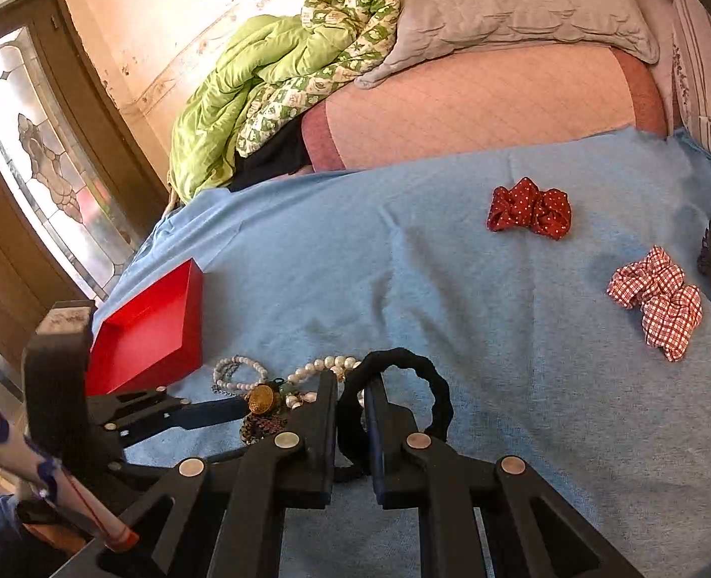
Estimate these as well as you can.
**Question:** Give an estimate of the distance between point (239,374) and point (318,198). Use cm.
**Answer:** Estimated: 36.8 cm.

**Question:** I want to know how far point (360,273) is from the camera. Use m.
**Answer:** Around 0.326 m.

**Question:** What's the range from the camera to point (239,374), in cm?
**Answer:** About 27.7 cm.

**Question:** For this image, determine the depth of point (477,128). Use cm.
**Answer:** Roughly 47.9 cm.

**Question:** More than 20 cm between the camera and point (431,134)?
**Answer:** Yes

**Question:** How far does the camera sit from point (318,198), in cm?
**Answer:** Estimated at 54.5 cm.

